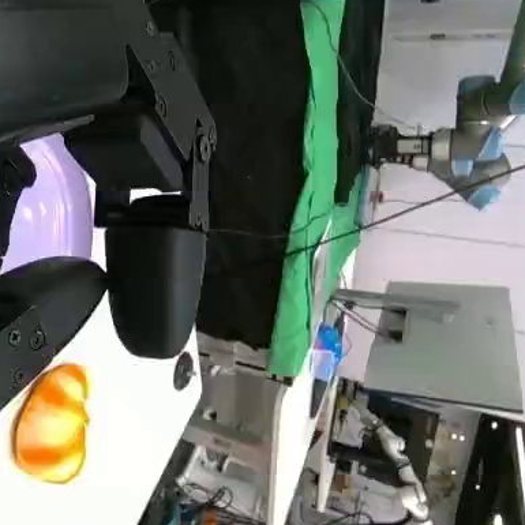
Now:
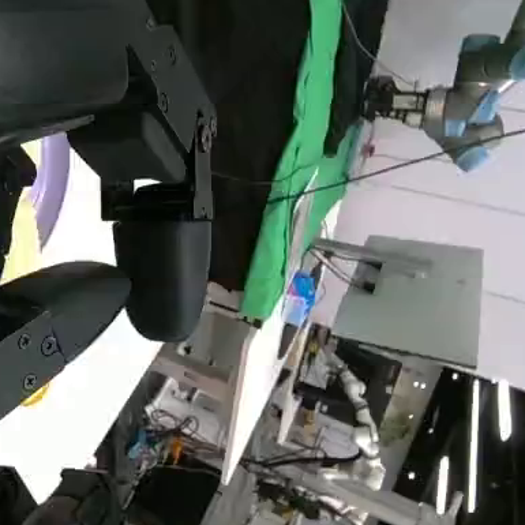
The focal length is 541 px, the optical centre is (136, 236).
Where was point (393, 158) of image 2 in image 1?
[403, 203]
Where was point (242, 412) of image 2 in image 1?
[280, 477]
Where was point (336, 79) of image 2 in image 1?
[340, 129]
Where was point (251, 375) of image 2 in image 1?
[286, 436]
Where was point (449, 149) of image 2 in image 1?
[459, 188]
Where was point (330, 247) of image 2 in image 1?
[351, 297]
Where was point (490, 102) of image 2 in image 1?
[494, 139]
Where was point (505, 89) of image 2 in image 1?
[507, 125]
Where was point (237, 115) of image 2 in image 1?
[247, 170]
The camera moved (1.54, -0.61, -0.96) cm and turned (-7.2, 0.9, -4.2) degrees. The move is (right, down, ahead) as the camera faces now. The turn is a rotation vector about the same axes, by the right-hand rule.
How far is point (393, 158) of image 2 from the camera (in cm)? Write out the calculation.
Same point in image 1: (403, 203)
Lens distortion: small
Without the rotation = (403, 203) rotated by (7.2, -0.9, 4.2) degrees = (400, 154)
Shift in x = 400 − 393 = 7 px, too small to triangulate
Depth ≈ 174.1 cm
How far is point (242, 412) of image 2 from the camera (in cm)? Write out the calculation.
Same point in image 1: (280, 477)
Lens distortion: small
Without the rotation = (280, 477) rotated by (7.2, -0.9, 4.2) degrees = (250, 408)
Shift in x = 250 − 242 = 8 px, too small to triangulate
Depth ≈ 125.1 cm
